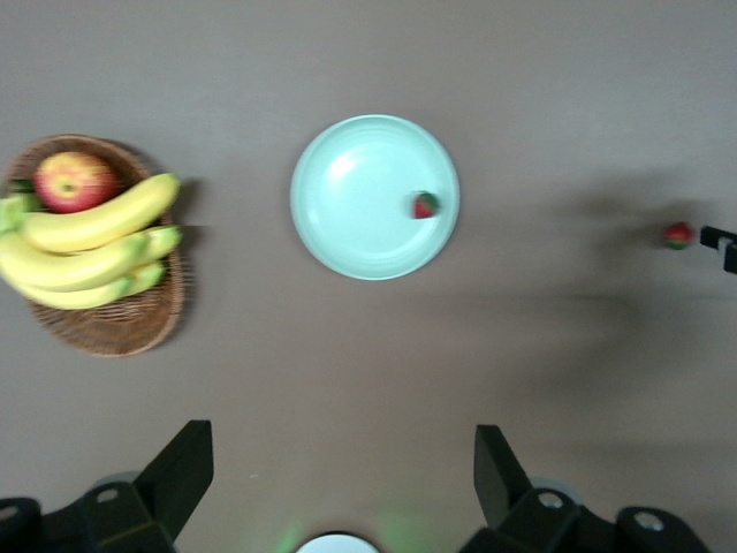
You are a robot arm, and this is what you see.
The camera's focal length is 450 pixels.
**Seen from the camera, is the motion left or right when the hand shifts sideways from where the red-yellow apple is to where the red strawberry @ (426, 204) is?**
right

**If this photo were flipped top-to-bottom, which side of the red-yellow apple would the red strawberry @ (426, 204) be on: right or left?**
right

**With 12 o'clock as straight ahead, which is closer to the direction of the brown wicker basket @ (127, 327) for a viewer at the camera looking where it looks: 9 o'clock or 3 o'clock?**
9 o'clock

